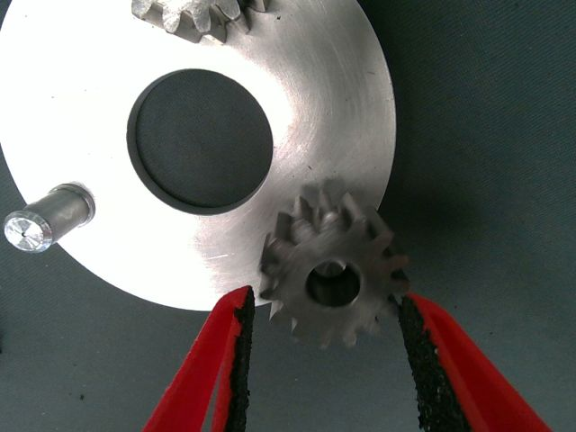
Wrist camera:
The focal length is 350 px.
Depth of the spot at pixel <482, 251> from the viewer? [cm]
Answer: 14.6 centimeters
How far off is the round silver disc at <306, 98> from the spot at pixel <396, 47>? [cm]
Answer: 3.5 centimeters
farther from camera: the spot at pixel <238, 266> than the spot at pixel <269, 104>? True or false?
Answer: True
